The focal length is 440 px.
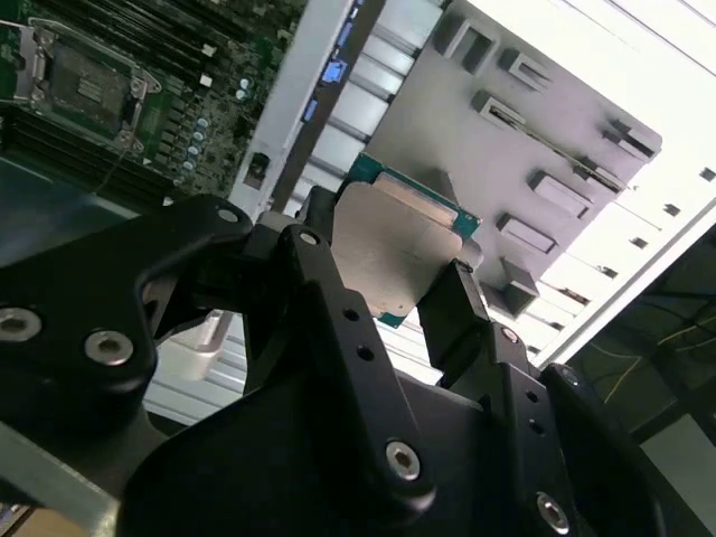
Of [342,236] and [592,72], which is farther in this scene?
[592,72]

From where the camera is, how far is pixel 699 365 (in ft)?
5.14

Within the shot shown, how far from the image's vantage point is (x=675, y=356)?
1536mm

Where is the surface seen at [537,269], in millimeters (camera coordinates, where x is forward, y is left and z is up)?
(440, -181, -3)

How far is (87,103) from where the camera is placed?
0.36m

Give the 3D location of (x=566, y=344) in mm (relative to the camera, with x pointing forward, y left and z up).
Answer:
(498, -238, -88)

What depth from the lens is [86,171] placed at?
390 millimetres

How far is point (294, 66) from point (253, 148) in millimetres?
45

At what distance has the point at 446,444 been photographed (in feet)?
0.25

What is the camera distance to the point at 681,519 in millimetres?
81

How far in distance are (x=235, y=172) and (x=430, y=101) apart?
0.18 metres

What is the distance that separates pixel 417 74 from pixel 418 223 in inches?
10.19

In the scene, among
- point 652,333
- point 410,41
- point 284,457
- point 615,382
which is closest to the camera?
point 284,457

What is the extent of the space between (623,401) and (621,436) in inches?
75.85

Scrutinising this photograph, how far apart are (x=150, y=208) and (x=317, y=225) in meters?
0.34

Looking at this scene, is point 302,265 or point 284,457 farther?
point 302,265

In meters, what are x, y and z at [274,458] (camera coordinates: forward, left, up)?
(0.063, 0.012, -0.027)

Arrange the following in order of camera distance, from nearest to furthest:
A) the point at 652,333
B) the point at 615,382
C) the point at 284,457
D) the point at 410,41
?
the point at 284,457 < the point at 410,41 < the point at 652,333 < the point at 615,382

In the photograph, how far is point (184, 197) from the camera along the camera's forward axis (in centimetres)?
39.6

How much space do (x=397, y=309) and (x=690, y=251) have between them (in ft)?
4.94

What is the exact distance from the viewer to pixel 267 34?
329mm

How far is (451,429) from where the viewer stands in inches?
3.20
